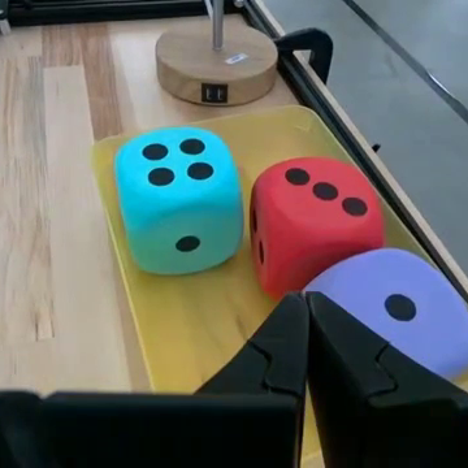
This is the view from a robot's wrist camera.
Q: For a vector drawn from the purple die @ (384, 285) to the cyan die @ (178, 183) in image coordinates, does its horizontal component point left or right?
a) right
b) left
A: b)
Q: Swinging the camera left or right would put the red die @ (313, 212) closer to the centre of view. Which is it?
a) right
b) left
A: a)
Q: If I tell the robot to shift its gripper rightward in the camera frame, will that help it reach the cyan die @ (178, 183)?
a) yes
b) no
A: b)
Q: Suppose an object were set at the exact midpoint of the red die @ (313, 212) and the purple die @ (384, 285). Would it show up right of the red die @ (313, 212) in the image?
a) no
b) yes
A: b)
